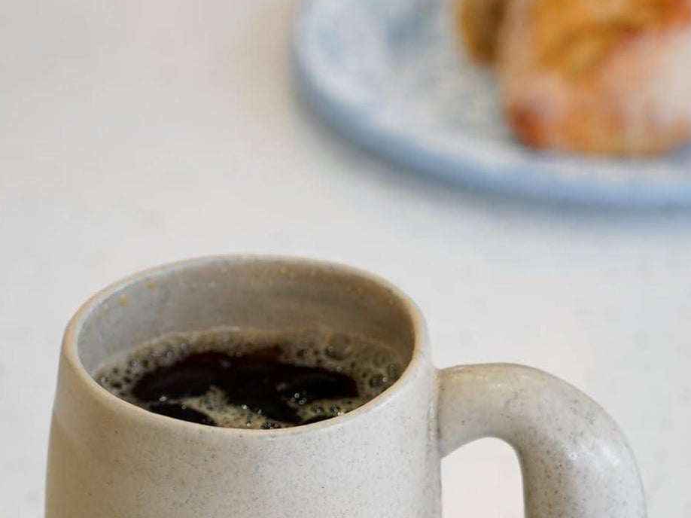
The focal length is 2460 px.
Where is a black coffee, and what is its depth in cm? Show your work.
Position in the image: (252, 376)
Edge pixels: (95, 378), (400, 373)
Size in pixels = sqrt((400 - 95)^2 + (378 - 373)^2) = 305 px
Actual size: about 6.6 cm
Depth = focal length * actual size / size in pixels = 2460 * 6.6 / 305 = 53.2 cm
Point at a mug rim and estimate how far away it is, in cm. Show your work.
Position in the image: (242, 259)
Edge pixels: (62, 344), (424, 338)
Size in pixels = sqrt((424 - 62)^2 + (344 - 338)^2) = 362 px
Actual size: about 7.5 cm
Depth = focal length * actual size / size in pixels = 2460 * 7.5 / 362 = 51.0 cm
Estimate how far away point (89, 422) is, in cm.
49.4
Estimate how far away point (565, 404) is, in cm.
50.6
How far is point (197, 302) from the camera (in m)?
0.544
